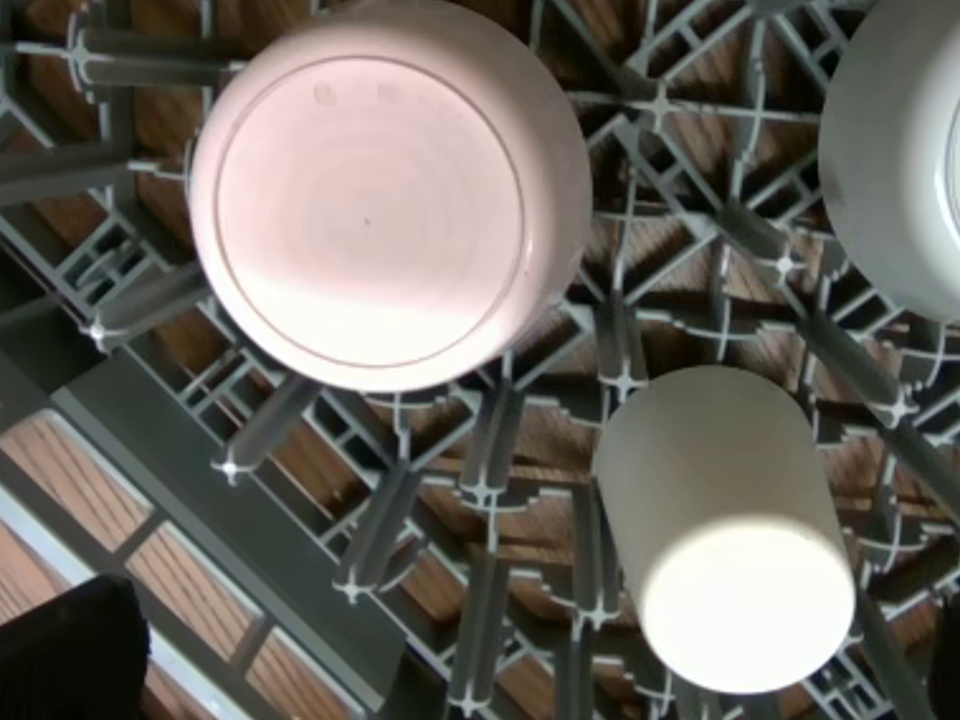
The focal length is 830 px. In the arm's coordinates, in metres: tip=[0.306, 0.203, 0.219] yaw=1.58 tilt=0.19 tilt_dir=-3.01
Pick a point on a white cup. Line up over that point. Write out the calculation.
White cup: pixel (718, 495)
Going straight down, the gripper lands at: (550, 318)
Gap right in the picture ≈ 0.045 m
Gap up in the picture ≈ -0.040 m
Picture right, in the arm's axes = (cos(yaw), sin(yaw)) = (cos(1.58), sin(1.58)) = (-0.009, 1.000)
Picture up, in the arm's axes = (-sin(yaw), cos(yaw)) = (-1.000, -0.009)
Move = gap right * picture right + gap up * picture up = 0.045 * (-0.009, 1.000) + (-0.040) * (-1.000, -0.009) = (0.040, 0.045) m
Goal = tip + move = (0.306, 0.203) + (0.040, 0.045) = (0.346, 0.248) m
Distance to move = sqrt(0.040^2 + 0.045^2) = 0.060 m
Lined up before the move (within 0.02 m)? 0.060 >= 0.02, so no
